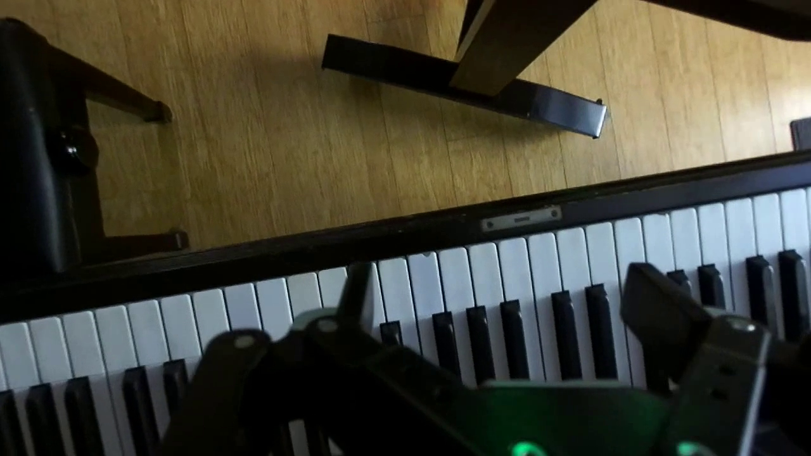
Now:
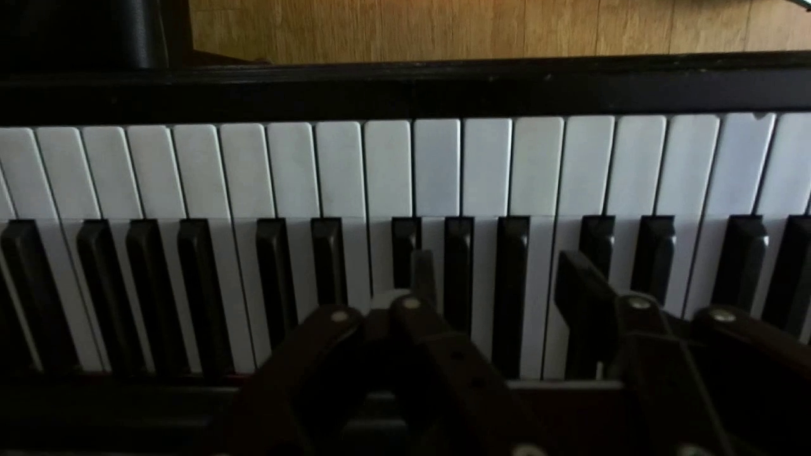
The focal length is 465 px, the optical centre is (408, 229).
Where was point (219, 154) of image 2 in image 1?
[95, 330]
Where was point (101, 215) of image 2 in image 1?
[8, 387]
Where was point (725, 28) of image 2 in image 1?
[546, 155]
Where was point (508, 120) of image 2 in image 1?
[282, 279]
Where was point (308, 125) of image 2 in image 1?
[155, 301]
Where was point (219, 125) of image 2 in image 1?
[94, 310]
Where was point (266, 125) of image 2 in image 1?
[127, 305]
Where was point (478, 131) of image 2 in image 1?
[265, 288]
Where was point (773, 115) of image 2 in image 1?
[434, 253]
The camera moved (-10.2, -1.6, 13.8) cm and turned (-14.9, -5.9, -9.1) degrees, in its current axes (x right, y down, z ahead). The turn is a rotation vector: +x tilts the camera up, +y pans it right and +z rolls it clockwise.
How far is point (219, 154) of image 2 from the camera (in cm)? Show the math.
In image 1: (95, 330)
Lens distortion: small
With the camera's turn undone = (95, 330) rotated by (14.9, 5.9, 9.1) degrees = (161, 162)
Shift in x = 161 - 219 = -58 px
Pixels from centre = 161 - 408 = -247 px
Depth = (focal length * move right - pixels from centre * move ahead) / shift = (465 * (-10.2) - (-247) * 13.8) / (-58) = (-4743 - (-3408.6)) / (-58) = -1334.4 / (-58) = 23.0 cm
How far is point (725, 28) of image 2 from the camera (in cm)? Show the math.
In image 1: (546, 155)
Lens distortion: small
With the camera's turn undone = (546, 155) rotated by (14.9, 5.9, 9.1) degrees = (634, 48)
Shift in x = 634 - 725 = -91 px
Pixels from centre = 634 - 408 = 226 px
Depth = (focal length * move right - pixels from centre * move ahead) / shift = (465 * (-10.2) - 226 * 13.8) / (-91) = (-4743 - 3118.8) / (-91) = -7861.8 / (-91) = 86.4 cm
